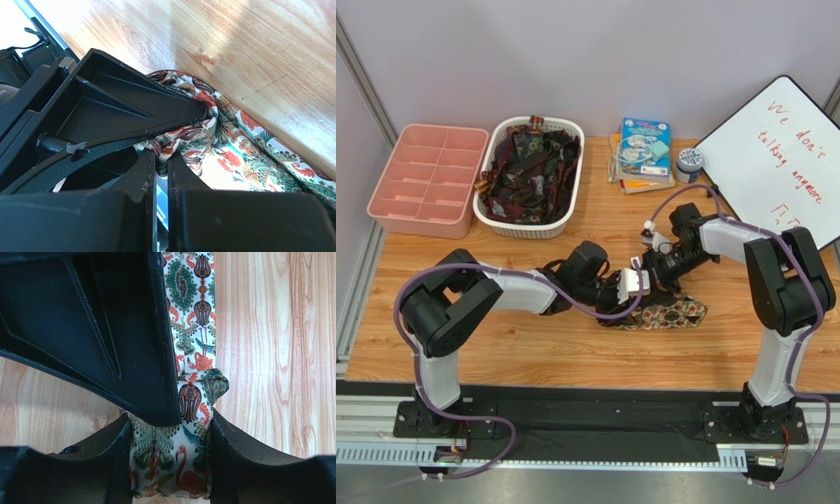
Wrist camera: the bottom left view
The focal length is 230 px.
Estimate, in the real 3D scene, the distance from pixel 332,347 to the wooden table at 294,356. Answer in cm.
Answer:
I'd say 3.2 cm.
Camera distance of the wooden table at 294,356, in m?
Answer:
Maybe 0.167 m.
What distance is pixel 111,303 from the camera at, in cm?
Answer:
7.4 cm, roughly.
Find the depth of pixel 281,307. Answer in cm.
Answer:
It's about 17.2 cm away.
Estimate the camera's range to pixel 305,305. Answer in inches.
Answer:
That's 6.8 in.
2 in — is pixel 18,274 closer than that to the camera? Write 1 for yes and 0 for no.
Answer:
0
